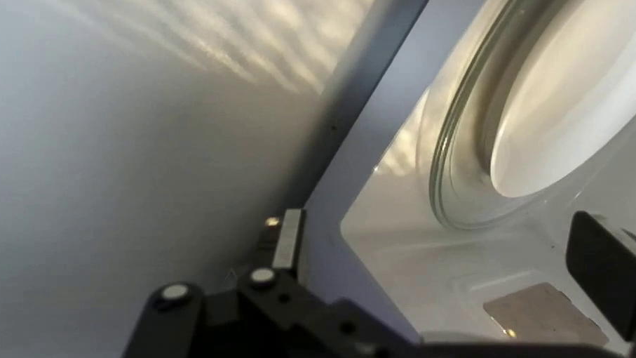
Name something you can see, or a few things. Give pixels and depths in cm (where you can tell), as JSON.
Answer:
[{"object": "glass turntable", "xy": [450, 147]}, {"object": "white dish", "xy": [615, 64], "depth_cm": 29.8}]

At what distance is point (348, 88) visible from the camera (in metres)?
0.257

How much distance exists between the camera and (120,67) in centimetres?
18.2

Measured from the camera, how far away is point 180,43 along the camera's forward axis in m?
0.188

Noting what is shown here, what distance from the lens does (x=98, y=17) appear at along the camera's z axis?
166 millimetres

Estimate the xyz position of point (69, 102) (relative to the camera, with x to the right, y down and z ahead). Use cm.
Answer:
(-9.1, -2.8, 18.0)

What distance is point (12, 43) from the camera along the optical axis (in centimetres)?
15.8

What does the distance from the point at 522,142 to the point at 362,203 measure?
0.108 m

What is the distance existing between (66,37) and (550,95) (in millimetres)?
244

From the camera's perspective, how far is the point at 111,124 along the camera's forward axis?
0.642 feet

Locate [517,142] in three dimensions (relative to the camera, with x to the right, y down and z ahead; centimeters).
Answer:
(11.9, -2.1, 28.0)

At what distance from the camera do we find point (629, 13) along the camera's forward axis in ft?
0.881

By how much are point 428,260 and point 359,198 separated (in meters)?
0.075

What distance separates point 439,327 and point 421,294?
22 mm

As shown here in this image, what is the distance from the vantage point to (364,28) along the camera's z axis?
0.767 feet

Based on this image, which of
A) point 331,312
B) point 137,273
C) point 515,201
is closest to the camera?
point 331,312

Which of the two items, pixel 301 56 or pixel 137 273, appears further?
pixel 137 273

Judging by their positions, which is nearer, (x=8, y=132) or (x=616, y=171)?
(x=8, y=132)
